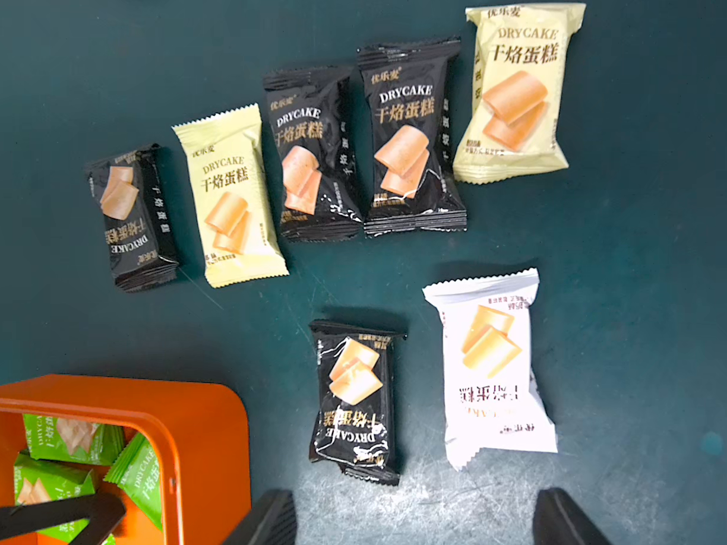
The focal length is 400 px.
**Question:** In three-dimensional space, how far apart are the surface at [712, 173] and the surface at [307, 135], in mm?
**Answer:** 195 millimeters.

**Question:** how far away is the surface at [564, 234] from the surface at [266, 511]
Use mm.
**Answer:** 175 millimeters.

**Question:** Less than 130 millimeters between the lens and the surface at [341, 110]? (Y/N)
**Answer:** N.

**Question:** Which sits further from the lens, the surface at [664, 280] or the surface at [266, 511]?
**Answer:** The surface at [664, 280].

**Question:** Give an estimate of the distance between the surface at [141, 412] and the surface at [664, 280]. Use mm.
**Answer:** 265 millimeters.

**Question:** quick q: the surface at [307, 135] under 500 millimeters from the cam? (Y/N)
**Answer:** Y.

